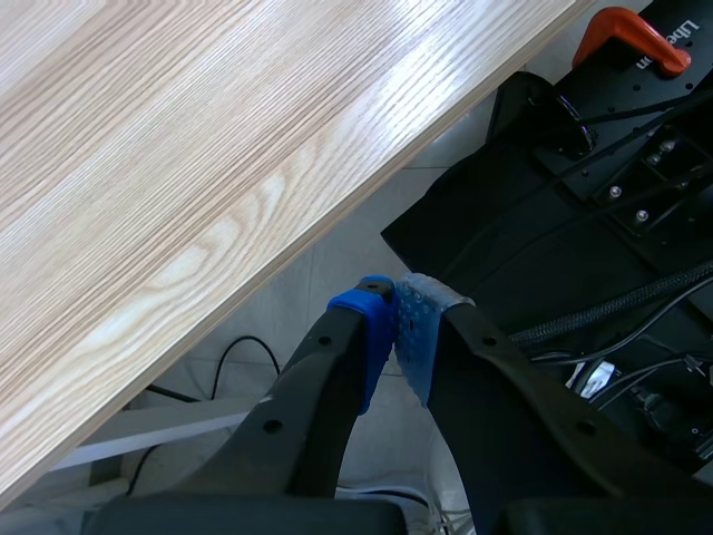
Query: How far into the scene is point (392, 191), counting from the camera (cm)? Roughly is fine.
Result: 96 cm.
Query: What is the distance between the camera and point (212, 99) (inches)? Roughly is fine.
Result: 9 in.
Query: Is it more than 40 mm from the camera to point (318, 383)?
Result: Yes.
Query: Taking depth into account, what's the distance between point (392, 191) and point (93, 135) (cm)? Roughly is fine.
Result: 75 cm.
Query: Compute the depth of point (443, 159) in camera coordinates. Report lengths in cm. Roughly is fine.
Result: 94 cm.
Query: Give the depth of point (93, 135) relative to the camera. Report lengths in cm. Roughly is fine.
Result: 25 cm.
